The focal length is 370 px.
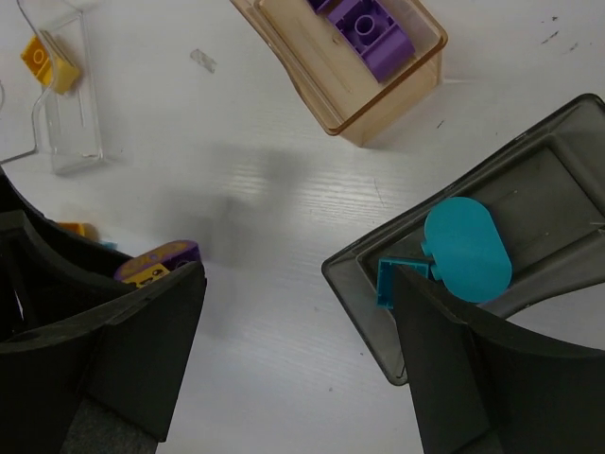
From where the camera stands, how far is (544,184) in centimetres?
23.0

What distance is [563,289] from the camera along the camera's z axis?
0.747 ft

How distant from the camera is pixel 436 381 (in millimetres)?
96

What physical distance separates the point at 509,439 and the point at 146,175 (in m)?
0.343

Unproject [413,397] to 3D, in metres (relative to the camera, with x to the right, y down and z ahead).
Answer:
(0.033, 0.055, 0.118)

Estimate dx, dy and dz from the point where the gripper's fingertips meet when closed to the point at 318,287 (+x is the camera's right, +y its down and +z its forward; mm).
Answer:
(11, 29, 136)

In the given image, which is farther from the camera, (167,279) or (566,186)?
(566,186)

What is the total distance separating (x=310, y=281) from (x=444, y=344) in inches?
7.86

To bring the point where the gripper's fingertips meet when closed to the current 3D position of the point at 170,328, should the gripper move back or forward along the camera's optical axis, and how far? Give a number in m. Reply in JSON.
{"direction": "back", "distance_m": 0.034}

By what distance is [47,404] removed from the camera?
63mm

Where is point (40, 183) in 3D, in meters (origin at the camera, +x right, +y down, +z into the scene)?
(-0.289, -0.044, 0.392)

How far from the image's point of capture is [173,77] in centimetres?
32.8

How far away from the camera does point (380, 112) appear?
0.854ft

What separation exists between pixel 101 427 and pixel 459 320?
84 mm

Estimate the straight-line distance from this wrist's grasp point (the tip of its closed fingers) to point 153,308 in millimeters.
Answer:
60

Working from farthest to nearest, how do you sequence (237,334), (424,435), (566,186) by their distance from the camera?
(237,334) > (566,186) > (424,435)

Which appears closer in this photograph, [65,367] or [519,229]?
[65,367]

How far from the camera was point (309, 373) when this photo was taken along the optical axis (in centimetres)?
28.9

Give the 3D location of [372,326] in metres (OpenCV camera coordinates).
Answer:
(0.044, 0.073, 0.265)

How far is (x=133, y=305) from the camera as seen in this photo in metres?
0.098

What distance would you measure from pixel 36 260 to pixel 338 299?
0.186 m

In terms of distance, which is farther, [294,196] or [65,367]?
[294,196]

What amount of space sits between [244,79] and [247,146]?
5.5 cm

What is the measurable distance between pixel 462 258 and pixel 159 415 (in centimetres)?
17.5

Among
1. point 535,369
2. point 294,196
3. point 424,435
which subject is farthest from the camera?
point 294,196

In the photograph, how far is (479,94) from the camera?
24.2 centimetres

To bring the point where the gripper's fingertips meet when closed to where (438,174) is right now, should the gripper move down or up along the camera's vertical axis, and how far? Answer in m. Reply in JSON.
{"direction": "up", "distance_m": 0.053}
